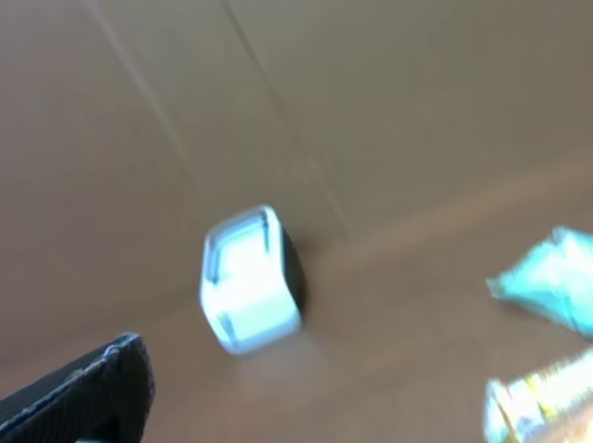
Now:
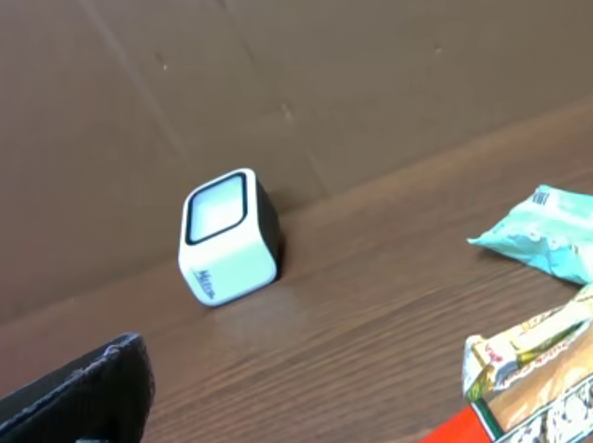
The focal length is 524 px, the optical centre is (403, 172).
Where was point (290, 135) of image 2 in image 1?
[311, 182]
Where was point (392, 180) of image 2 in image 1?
[413, 225]
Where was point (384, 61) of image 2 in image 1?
[403, 109]
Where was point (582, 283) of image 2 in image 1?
out of view
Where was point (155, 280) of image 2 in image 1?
[178, 319]
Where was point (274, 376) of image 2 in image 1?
[298, 427]
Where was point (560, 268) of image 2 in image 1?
[582, 317]
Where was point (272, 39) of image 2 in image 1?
[294, 90]
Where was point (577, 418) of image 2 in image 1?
out of view
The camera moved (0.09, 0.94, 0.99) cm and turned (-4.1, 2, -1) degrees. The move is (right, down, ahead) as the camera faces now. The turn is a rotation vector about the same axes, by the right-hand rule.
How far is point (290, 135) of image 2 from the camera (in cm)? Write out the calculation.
Same point in image 1: (311, 182)
Lens distortion: small
Without the rotation = (311, 182) rotated by (4.1, -2, 1) degrees = (292, 143)
Parallax in y = 143 - 135 = 8 px, too small to triangulate
Depth by eye ≈ 63.9 cm
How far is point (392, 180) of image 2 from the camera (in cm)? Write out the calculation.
Same point in image 1: (413, 225)
Lens distortion: small
Without the rotation = (413, 225) rotated by (4.1, -2, 1) degrees = (394, 187)
Parallax in y = 187 - 180 = 7 px, too small to triangulate
Depth by eye ≈ 62.9 cm
